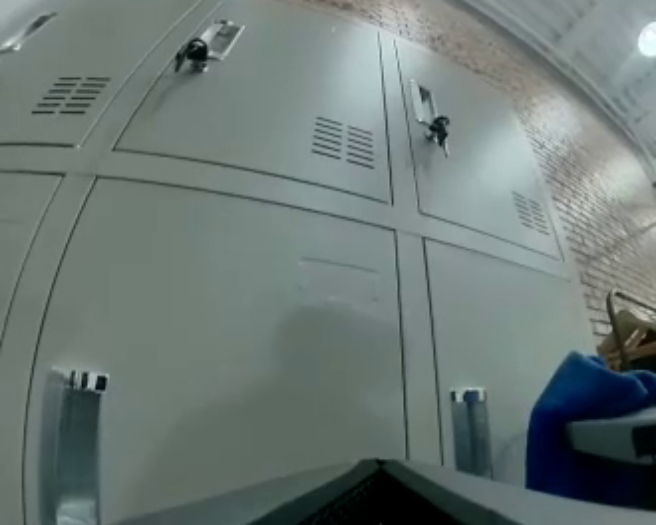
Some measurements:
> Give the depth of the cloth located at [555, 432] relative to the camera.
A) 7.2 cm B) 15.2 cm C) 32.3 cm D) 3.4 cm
B
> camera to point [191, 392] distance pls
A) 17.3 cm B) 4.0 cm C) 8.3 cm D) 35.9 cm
A
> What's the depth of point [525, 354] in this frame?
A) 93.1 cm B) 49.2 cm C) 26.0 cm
C
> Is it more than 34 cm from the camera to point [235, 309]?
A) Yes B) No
B
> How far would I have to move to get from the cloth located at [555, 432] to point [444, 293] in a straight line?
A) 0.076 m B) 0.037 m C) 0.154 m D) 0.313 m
C
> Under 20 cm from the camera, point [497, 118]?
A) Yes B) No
B
